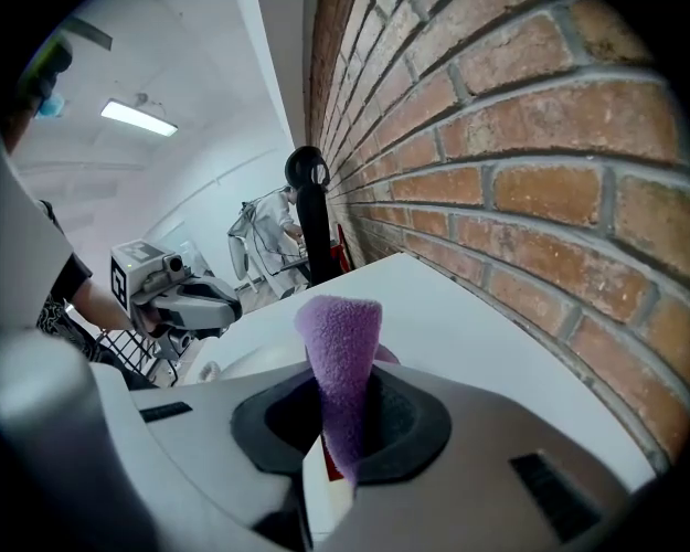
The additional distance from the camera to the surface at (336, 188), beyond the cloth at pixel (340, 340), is 93 cm.
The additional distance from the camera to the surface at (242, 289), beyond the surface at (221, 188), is 93 cm.
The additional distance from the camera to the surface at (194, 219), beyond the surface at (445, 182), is 234 cm.
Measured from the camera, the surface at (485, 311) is 19 cm away.
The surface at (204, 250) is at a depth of 282 cm.
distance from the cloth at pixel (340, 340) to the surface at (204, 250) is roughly 403 cm
